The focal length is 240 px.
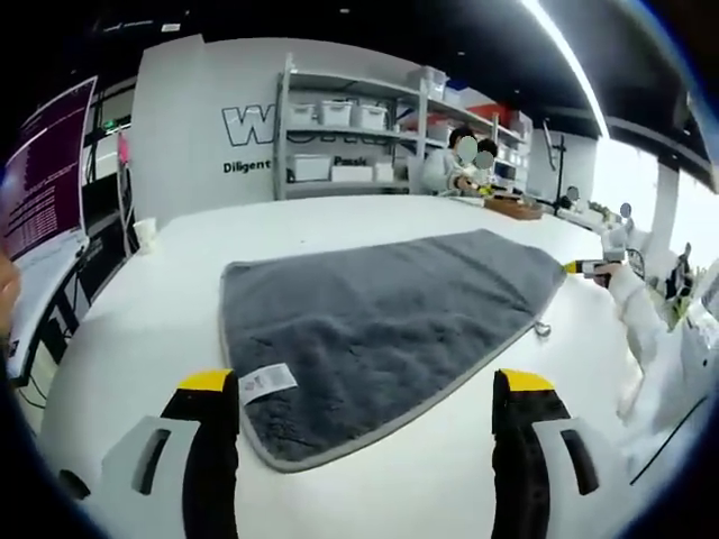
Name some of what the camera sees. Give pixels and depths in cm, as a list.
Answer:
- white label [267,382]: 18.1 cm
- white desk [337,219]: 71.6 cm
- towel [382,326]: 26.5 cm

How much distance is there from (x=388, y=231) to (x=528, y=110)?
585.6cm

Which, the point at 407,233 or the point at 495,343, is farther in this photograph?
the point at 407,233

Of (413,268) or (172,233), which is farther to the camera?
(172,233)

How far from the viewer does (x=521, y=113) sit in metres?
3.621

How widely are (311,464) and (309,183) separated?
2.313 meters

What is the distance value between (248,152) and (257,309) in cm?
256.2

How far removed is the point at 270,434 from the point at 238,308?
180 mm

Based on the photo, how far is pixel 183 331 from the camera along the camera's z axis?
227 mm

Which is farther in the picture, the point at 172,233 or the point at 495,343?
the point at 172,233

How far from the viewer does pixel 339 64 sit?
2.128m

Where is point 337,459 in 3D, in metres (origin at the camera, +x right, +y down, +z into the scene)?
(-0.019, 0.137, 0.129)

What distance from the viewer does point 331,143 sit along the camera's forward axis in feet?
8.393

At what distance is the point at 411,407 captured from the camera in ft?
0.568

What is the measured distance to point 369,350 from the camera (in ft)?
0.757

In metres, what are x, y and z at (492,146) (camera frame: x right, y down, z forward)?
(1.195, -1.134, 1.767)

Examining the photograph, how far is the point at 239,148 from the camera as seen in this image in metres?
2.093

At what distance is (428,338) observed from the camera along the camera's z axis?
249mm
